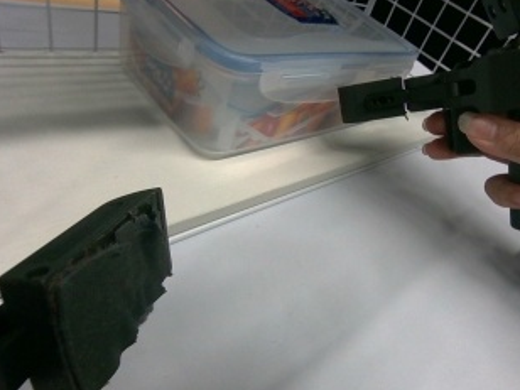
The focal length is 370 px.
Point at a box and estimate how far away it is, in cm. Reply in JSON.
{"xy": [243, 54], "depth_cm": 17.9}
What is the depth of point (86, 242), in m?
0.06
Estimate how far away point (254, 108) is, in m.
0.21
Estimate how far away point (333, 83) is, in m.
0.24
